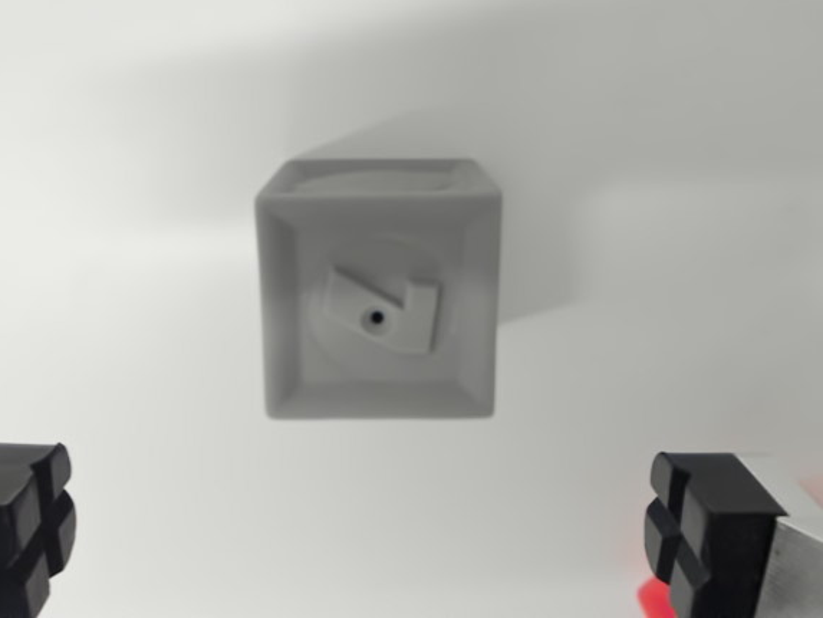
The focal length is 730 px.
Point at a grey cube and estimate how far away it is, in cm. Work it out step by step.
Location: (381, 250)
Edges: (262, 288), (497, 288)
Apparent size = 497 - 262 = 235 px
Real size ~ 5.3 cm
Depth = focal length * real size / apparent size = 730 * 5.3 / 235 = 16.5 cm
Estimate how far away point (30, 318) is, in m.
0.224
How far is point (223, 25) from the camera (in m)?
0.198
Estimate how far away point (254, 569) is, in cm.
25.0
